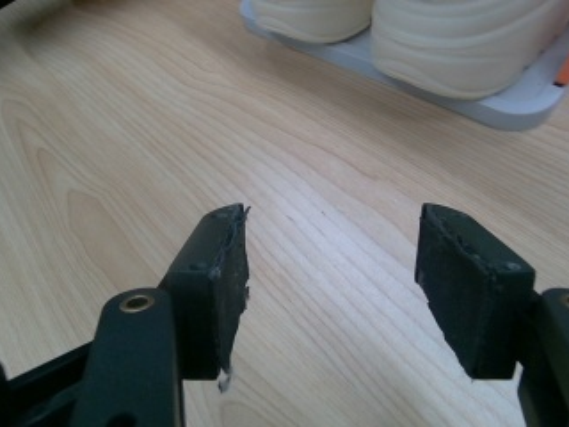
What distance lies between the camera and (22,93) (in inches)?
13.05

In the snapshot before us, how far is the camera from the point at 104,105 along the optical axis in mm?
297

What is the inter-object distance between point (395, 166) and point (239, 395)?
138mm

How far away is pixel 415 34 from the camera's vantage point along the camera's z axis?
0.183 metres

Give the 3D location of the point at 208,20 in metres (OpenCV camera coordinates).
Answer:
(-0.063, -0.163, 0.328)

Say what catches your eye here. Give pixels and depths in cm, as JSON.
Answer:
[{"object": "beige shoes", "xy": [448, 45], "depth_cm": 17.9}]

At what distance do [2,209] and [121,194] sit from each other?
0.088 metres

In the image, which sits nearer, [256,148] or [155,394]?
[155,394]

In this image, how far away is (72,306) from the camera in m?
0.209

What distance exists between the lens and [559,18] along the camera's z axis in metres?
0.194

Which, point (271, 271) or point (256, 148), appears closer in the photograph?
point (271, 271)

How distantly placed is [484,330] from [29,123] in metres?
0.345

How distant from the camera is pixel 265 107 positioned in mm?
256

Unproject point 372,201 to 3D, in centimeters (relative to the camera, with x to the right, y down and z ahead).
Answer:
(4.6, -0.6, 20.0)

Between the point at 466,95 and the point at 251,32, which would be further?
the point at 251,32

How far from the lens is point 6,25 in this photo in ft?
1.339

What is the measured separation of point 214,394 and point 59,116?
0.248 meters

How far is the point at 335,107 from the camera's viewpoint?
24.2 centimetres
